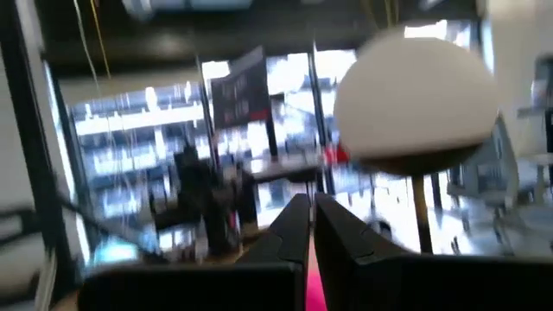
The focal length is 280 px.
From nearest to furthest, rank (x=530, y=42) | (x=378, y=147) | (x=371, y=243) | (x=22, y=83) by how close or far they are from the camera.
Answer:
(x=371, y=243) → (x=378, y=147) → (x=22, y=83) → (x=530, y=42)

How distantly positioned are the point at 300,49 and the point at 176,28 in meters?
1.292

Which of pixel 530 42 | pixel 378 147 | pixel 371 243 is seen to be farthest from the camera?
pixel 530 42

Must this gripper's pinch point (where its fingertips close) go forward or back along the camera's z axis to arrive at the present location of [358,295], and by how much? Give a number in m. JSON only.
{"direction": "back", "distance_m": 0.053}

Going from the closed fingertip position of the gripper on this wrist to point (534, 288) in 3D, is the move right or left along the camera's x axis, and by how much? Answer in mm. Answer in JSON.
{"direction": "right", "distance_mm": 22}

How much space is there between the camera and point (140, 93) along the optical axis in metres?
2.773

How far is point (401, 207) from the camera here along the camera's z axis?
3.257 m

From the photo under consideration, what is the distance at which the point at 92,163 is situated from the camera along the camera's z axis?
272.5 cm

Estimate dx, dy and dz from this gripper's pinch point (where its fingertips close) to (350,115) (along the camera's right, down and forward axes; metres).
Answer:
(0.083, -0.075, 0.274)

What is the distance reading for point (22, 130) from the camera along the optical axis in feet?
1.980

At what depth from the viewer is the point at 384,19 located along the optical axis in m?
2.984

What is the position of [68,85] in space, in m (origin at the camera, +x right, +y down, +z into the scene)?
(-2.001, -0.676, 2.621)

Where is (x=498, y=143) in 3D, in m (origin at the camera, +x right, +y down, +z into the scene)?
(1.575, -0.096, 2.033)

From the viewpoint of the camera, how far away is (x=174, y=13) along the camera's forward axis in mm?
2778

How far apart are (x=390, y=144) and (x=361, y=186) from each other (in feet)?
11.572

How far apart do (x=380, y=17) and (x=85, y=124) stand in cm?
318.5

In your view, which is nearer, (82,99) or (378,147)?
(378,147)

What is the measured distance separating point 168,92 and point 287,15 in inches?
58.92

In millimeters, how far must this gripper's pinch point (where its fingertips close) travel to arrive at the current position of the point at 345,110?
302

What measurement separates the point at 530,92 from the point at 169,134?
135.42 inches

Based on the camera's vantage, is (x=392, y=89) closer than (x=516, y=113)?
Yes

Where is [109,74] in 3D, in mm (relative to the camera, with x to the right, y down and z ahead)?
(-1661, -794, 2695)

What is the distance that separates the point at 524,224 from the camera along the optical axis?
7.606ft

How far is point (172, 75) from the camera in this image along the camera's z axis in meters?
2.832

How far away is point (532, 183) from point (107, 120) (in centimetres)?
380.8

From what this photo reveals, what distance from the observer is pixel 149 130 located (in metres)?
2.816

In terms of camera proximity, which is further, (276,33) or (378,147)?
(276,33)
